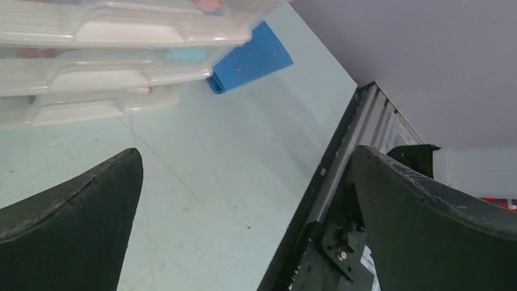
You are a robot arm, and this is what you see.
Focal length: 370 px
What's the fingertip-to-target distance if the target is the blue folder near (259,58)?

38.3 cm.

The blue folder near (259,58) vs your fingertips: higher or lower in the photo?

Higher.

